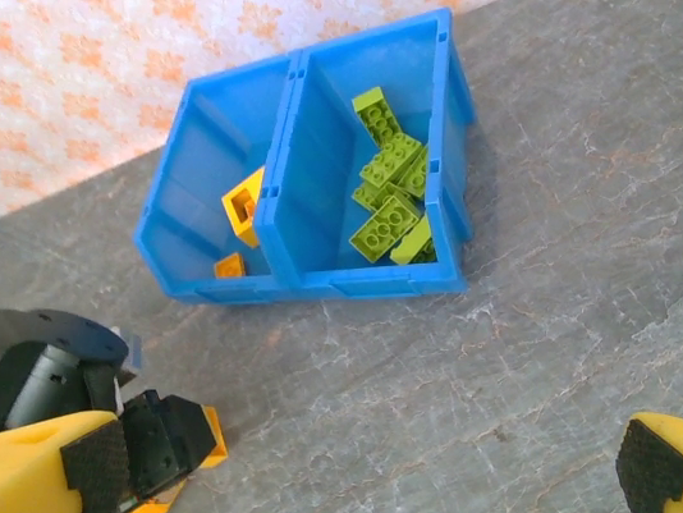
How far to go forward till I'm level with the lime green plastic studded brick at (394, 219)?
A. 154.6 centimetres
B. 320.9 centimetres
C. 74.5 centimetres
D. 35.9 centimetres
D. 35.9 centimetres
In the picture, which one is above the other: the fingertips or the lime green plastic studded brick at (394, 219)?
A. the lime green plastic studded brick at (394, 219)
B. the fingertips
A. the lime green plastic studded brick at (394, 219)
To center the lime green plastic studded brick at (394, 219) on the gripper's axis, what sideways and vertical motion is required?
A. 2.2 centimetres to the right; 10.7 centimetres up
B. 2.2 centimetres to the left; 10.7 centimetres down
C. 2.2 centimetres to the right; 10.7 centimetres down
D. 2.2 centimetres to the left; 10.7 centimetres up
C. 2.2 centimetres to the right; 10.7 centimetres down
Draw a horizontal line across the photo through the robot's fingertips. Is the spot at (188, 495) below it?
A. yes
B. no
A. yes
